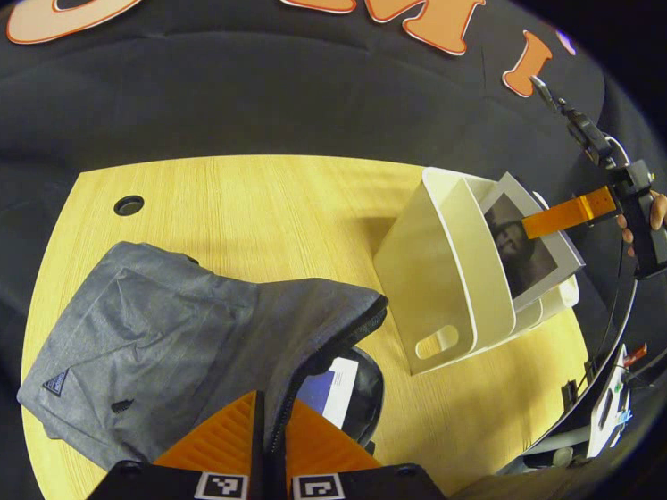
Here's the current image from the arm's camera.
the spot at pixel 463,130 distance from lens (millimetres) ... 626
3D dist the spot at pixel 112,166 to the spot at pixel 258,104 (millimetres) ... 323
depth of the spot at pixel 307,454 (millimetres) ... 76
nearer of the spot at pixel 79,246 and the spot at pixel 258,104 ... spot at pixel 79,246
front-most of the spot at pixel 270,79, the spot at pixel 49,371 ... spot at pixel 49,371
the spot at pixel 112,166 depth (millimetres) ... 428
distance the spot at pixel 463,130 to the spot at pixel 79,246 (millimetres) ... 875
